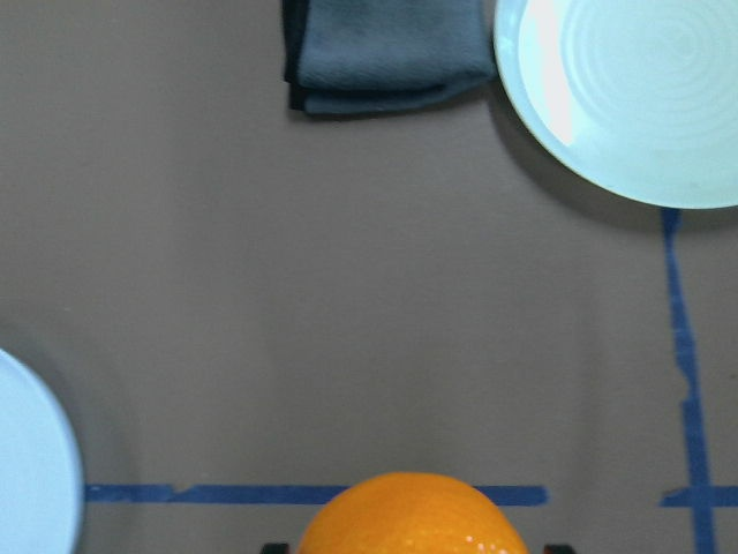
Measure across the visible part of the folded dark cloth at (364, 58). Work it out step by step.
Physical size ≈ 11.0 cm
Edge pixels: (285, 58), (491, 58)
Apparent size = 491 − 285 = 206 px
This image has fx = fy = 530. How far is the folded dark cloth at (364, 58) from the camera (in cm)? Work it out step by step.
Distance from the camera = focal length × physical size / apparent size = 530 × 11.0 / 206 = 28.3 cm
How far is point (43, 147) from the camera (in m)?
0.317
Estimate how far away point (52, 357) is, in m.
0.301
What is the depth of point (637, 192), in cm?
26.7
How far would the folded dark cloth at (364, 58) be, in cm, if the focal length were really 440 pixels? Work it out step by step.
Distance from the camera = focal length × physical size / apparent size = 440 × 11.0 / 206 = 23.5 cm
